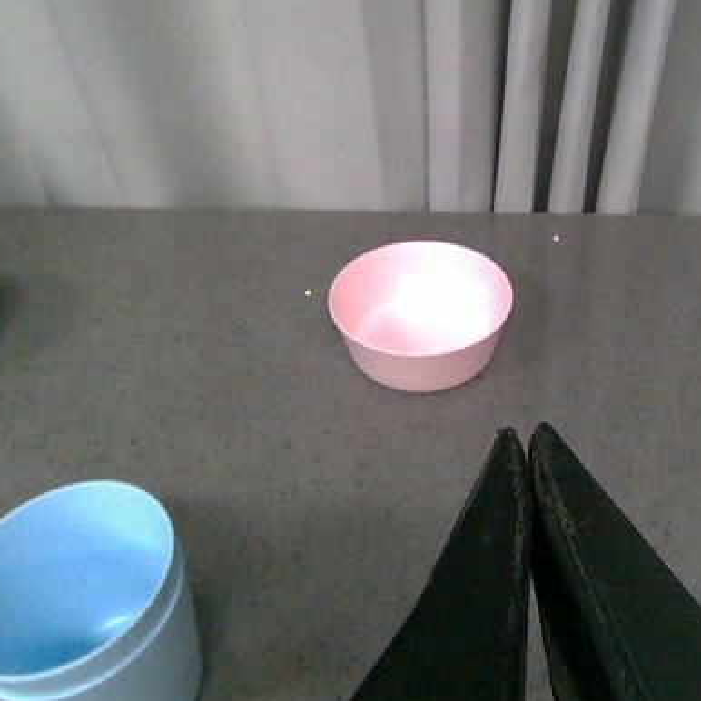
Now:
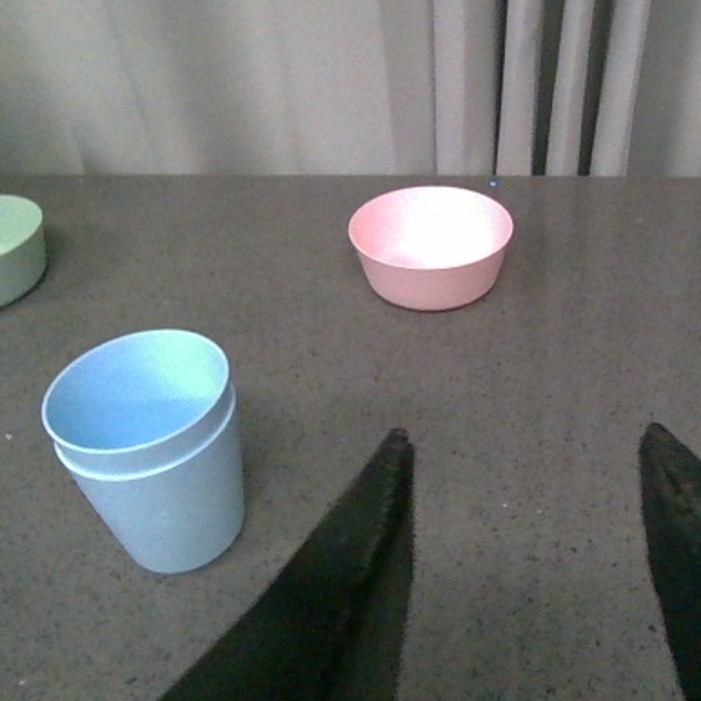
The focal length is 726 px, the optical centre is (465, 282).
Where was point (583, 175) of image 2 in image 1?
[590, 212]
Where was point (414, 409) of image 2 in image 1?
[400, 525]
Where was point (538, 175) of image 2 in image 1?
[540, 212]
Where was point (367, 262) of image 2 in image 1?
[348, 340]
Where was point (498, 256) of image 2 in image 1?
[495, 336]
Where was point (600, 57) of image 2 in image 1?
[610, 86]
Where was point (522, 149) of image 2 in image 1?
[523, 183]
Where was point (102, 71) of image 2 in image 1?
[58, 97]
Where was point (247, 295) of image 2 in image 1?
[216, 366]
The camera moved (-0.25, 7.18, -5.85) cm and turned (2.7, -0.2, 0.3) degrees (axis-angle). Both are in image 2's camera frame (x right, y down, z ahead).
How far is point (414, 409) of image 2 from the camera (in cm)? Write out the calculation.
Match in image 1: (400, 525)
Lens distortion: small
With the camera's turn undone = (400, 525) rotated by (-2.7, 0.2, -0.3) degrees = (403, 564)
Shift in y = 564 − 409 = 155 px
Pixels from centre = 564 − 282 = 282 px
Depth = (focal length × move down − pixels from centre × move ahead) / shift = (726 × 7.18 − 282 × (-5.85)) / 155 = (5212.68 − (-1649.7)) / 155 = 6862.38 / 155 = 44.3 cm
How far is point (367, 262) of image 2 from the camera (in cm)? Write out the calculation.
Match in image 1: (348, 340)
Lens distortion: small
With the camera's turn undone = (348, 340) rotated by (-2.7, 0.2, -0.3) degrees = (350, 375)
Shift in y = 375 − 262 = 113 px
Pixels from centre = 375 − 282 = 93 px
Depth = (focal length × move down − pixels from centre × move ahead) / shift = (726 × 7.18 − 93 × (-5.85)) / 113 = (5212.68 − (-544.05)) / 113 = 5756.73 / 113 = 50.9 cm
